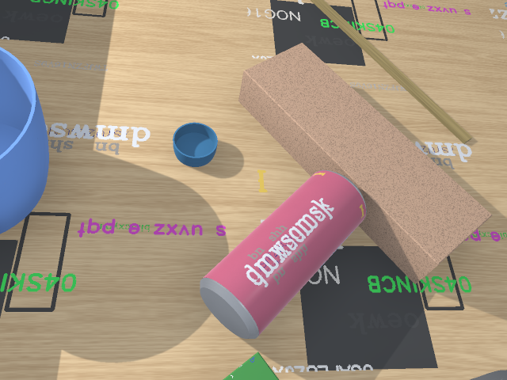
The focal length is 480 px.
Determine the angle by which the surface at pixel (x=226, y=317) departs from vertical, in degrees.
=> 0
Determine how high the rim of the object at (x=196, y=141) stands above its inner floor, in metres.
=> 0.012
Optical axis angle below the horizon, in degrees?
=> 57
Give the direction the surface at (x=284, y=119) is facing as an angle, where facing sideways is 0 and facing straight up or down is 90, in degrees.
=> 1
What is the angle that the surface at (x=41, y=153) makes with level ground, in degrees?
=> 85
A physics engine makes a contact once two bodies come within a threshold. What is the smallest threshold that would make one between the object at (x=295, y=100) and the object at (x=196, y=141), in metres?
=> 0.049
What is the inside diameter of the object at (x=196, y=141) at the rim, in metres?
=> 0.035
